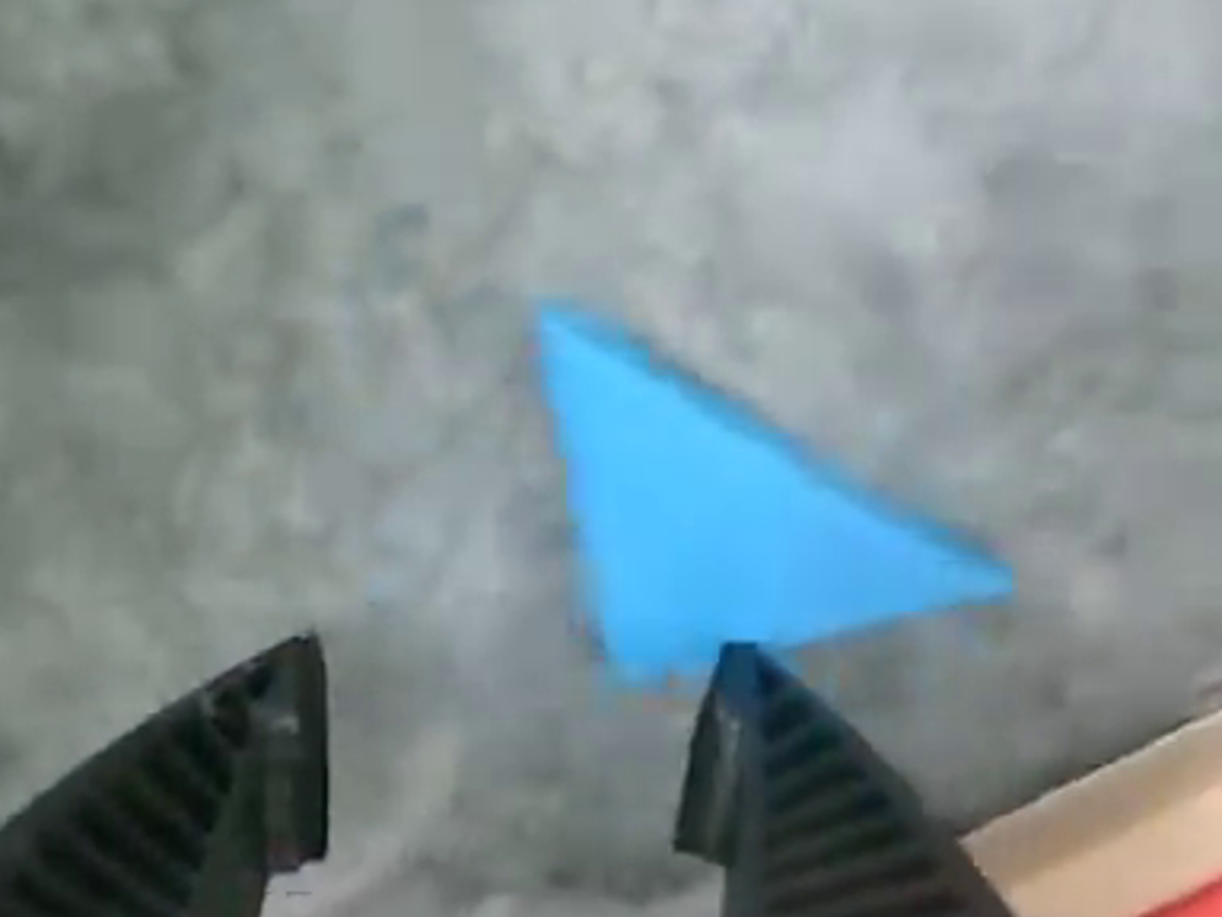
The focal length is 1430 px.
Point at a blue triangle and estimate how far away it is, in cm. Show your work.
Pixel: (720, 536)
Edge pixels: (635, 679), (784, 435)
Apparent size = sqrt((784 - 635)^2 + (679 - 435)^2) = 286 px
True size ≈ 2.6 cm
Distance from the camera = focal length * true size / apparent size = 1430 * 2.6 / 286 = 13.0 cm
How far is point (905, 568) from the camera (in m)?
0.130
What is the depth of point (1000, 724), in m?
0.137
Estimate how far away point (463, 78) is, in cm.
11.7
